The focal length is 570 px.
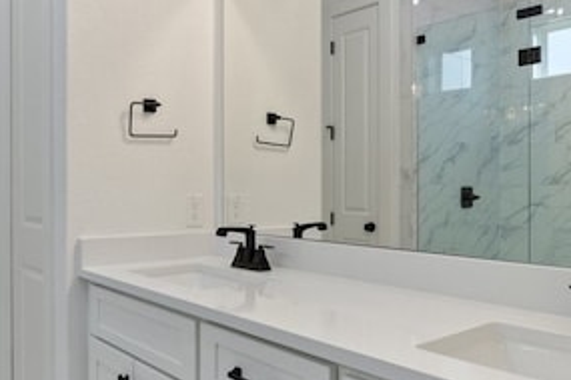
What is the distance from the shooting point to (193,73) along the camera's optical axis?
2.05 meters

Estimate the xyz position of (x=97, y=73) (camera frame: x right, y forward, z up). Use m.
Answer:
(-0.61, 1.79, 0.38)

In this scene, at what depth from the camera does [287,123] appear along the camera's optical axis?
194 centimetres

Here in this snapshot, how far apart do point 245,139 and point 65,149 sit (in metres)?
0.63

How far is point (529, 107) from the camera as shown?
1319mm

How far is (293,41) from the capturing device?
1.92 metres

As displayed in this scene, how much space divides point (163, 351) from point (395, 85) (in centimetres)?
93

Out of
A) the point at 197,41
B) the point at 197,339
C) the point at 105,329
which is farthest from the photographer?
the point at 197,41

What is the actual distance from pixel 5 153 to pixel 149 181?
90cm

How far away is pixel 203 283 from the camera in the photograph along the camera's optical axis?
1.77 m

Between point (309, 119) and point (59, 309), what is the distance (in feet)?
3.33

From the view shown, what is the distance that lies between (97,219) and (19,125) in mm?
869

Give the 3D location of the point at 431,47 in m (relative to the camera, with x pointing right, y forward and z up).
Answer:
(0.36, 1.49, 0.36)

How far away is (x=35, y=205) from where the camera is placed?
2.19 meters

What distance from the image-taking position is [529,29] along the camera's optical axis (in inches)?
51.7

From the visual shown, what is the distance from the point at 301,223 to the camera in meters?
1.85

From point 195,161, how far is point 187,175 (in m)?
0.06

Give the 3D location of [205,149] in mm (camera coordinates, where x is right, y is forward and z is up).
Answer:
(-305, 2082, 150)

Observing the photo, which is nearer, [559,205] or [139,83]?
[559,205]

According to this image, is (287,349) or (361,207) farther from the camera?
(361,207)

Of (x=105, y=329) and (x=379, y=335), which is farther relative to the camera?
(x=105, y=329)

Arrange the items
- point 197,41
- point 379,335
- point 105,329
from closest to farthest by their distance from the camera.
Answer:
point 379,335 → point 105,329 → point 197,41

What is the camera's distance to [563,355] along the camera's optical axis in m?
1.05
